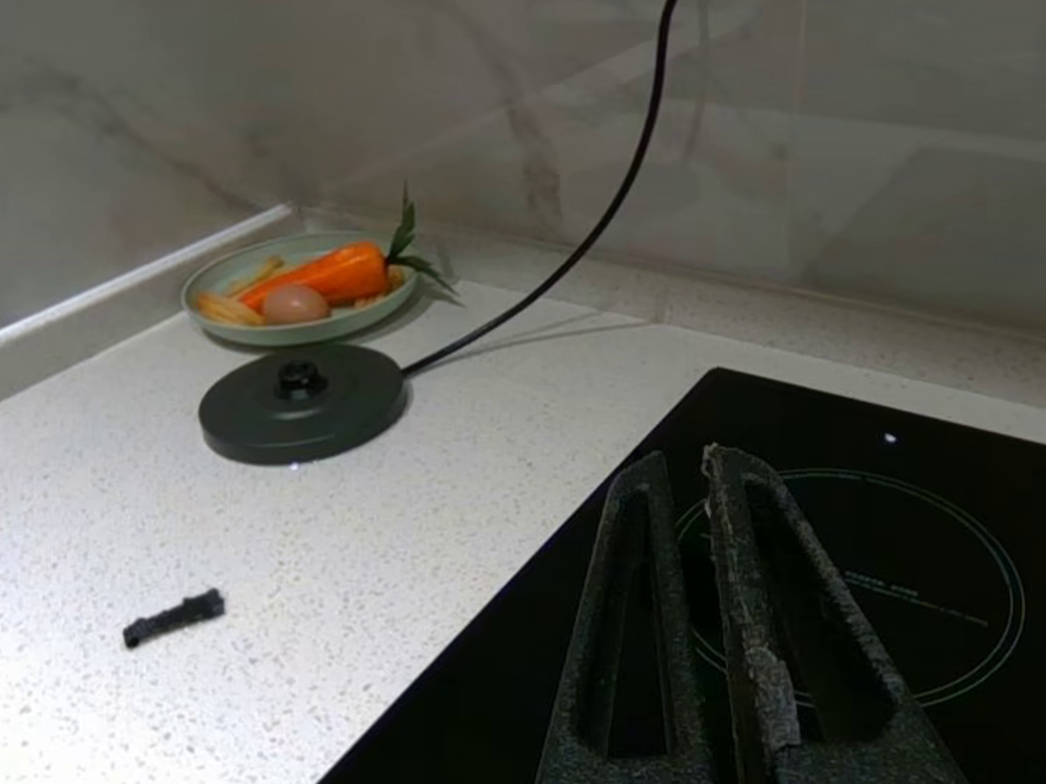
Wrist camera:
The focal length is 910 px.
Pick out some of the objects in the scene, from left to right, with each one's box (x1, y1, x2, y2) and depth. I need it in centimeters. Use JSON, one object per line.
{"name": "black plastic part", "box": [124, 590, 225, 649], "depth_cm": 47.4}
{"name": "green plate", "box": [182, 232, 421, 348], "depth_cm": 68.6}
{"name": "black plastic part", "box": [199, 345, 405, 464], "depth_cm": 60.0}
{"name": "orange carrot", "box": [238, 241, 389, 311], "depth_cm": 71.0}
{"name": "brown egg", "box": [262, 286, 331, 325], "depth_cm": 68.0}

